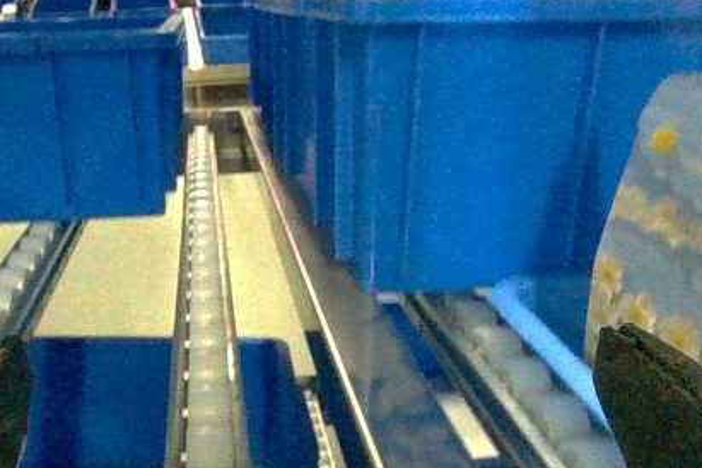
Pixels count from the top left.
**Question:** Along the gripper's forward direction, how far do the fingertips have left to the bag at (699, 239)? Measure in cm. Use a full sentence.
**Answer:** Counting only the direction the gripper points, the bag at (699, 239) is ahead of the jaw tips by 14.6 cm.

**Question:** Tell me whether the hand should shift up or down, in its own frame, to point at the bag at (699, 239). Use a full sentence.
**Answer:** For pointing at the bag at (699, 239), the required vertical shift in the gripper's own frame is down.

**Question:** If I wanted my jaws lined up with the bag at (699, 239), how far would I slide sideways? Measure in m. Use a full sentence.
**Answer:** The sideways correction needed to align the end effector with the bag at (699, 239) is 0.163 m right.

